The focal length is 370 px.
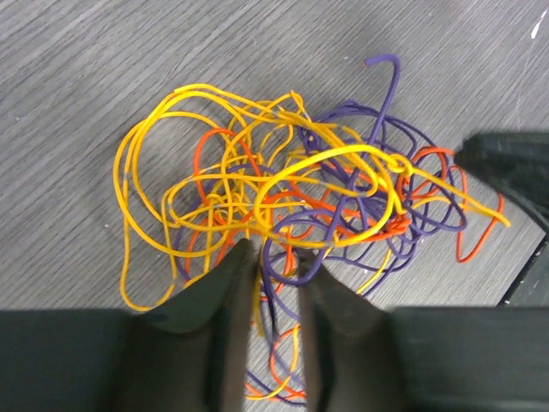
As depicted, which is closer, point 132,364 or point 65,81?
point 132,364

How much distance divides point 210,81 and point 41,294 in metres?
0.114

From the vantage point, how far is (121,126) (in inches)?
6.08

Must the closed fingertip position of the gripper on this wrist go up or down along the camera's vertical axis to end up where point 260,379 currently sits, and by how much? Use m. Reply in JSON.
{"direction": "down", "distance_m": 0.076}

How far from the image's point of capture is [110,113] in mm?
152

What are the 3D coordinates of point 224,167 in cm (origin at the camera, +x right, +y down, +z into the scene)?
(-2.3, -1.8, 17.2)

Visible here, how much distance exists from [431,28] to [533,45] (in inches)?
4.30

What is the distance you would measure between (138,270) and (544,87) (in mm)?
320

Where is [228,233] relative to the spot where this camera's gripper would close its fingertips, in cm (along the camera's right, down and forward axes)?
(-2.0, -0.6, 1.7)

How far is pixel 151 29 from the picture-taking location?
155mm

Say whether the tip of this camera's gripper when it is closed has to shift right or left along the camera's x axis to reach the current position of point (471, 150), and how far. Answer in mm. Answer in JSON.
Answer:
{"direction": "right", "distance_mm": 53}

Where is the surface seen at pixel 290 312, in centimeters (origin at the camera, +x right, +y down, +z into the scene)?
(0.8, 5.6, 19.6)

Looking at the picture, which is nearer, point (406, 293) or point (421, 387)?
point (421, 387)

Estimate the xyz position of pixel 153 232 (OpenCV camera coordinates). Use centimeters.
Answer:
(-5.4, 1.2, 16.6)

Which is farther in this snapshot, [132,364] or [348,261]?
[348,261]

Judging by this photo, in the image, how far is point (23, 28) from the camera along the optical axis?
0.445 feet

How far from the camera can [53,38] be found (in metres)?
0.140

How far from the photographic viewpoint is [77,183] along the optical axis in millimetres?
150

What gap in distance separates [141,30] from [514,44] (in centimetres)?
25.5

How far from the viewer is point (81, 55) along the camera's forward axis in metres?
0.145

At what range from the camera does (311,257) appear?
12.1 cm

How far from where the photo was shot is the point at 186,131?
0.167m

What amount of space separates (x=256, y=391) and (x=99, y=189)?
134mm

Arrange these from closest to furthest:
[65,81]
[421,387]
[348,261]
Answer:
[421,387], [65,81], [348,261]

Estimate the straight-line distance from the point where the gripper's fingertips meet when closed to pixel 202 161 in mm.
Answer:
56

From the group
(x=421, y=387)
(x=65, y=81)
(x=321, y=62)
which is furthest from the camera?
(x=321, y=62)

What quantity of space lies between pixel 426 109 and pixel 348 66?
0.065 m
